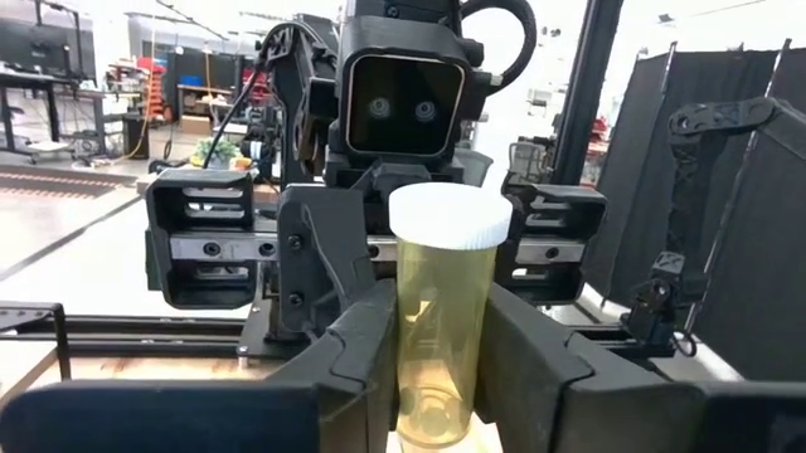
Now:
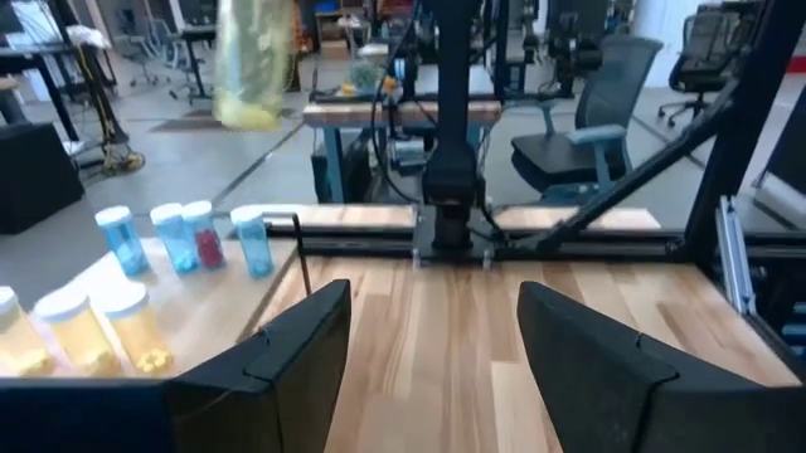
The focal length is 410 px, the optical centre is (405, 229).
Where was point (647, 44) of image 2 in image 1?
[482, 159]
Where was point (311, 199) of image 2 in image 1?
[140, 284]
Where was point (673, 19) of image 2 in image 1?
[497, 142]
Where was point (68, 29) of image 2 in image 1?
out of view
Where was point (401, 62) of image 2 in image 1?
[257, 143]
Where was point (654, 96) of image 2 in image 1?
hidden
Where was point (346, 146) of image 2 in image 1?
hidden
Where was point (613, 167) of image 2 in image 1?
hidden
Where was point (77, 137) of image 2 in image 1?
out of view
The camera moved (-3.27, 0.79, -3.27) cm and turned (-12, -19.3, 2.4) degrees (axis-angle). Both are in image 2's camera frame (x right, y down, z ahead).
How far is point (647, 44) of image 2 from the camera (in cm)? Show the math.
Match in image 1: (482, 159)
Lens distortion: small
Without the rotation = (482, 159) rotated by (12, 19.3, -2.4) degrees = (647, 41)
Disparity in y = 41 - 44 = -3 px, too small to triangulate
Depth by eye ~ 169.4 cm
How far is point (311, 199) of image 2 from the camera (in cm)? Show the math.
Match in image 1: (140, 284)
Lens distortion: small
Without the rotation = (140, 284) rotated by (12, 19.3, -2.4) degrees = (308, 202)
Disparity in x = 308 - 311 = -3 px, too small to triangulate
Depth by eye ~ 276.1 cm
